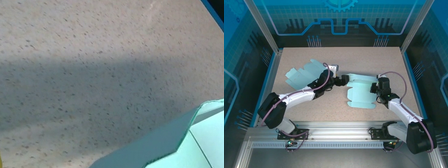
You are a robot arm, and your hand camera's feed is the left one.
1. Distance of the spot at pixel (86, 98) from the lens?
315 mm
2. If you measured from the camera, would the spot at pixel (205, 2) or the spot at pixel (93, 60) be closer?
The spot at pixel (93, 60)
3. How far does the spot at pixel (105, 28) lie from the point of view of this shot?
401 mm
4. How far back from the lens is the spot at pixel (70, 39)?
354 mm
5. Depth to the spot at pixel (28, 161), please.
246 mm
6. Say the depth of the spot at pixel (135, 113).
340 mm
